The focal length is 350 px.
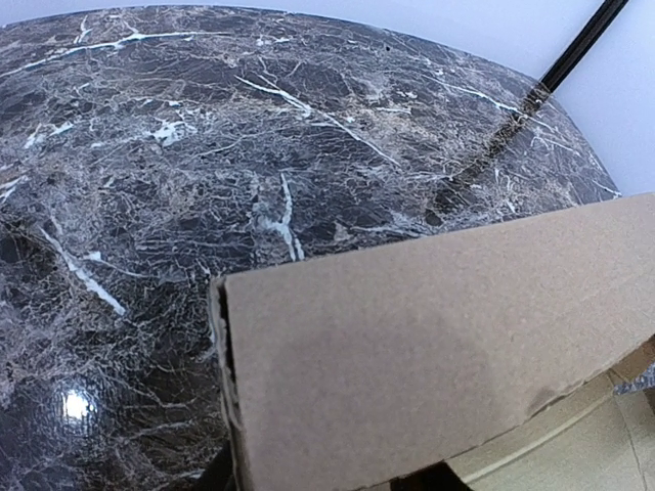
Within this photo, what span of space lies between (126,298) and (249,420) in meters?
0.155

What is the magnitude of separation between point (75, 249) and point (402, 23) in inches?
20.91

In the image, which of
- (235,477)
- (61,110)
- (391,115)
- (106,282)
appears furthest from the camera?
(391,115)

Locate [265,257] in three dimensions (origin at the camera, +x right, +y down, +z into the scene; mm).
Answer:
(-33, 6, 216)

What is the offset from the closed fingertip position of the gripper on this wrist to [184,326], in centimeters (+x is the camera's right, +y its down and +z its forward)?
(-7.6, -1.0, 8.8)

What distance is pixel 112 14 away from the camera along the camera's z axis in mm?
303

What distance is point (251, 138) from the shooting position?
260mm

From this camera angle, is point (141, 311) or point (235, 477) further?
point (141, 311)

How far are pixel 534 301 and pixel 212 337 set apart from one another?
162 mm

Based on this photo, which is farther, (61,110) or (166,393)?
(61,110)

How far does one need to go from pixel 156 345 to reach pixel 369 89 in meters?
0.311

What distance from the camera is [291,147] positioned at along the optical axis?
26.7 cm

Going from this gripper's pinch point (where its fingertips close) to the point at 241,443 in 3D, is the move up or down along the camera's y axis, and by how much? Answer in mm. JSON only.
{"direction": "up", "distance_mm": 19}

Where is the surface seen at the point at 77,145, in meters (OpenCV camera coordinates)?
(-0.181, -0.076, 0.213)

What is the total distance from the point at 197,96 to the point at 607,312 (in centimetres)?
30.3

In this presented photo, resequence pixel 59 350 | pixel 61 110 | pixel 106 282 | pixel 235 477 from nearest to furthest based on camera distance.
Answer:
1. pixel 235 477
2. pixel 59 350
3. pixel 106 282
4. pixel 61 110

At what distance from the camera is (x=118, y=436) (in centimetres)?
14.2

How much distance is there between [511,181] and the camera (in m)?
0.342

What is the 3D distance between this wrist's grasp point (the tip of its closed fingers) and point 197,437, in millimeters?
100

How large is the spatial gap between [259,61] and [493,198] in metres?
0.270

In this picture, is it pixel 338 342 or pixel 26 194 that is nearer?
pixel 338 342

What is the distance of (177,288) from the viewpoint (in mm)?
190

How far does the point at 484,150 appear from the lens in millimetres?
354

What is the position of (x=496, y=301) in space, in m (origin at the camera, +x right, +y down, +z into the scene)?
(0.036, 0.011, 0.065)

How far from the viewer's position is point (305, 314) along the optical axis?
68 mm

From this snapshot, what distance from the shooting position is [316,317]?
6.7cm

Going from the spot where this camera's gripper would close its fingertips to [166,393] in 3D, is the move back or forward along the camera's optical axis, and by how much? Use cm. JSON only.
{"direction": "forward", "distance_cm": 6.8}
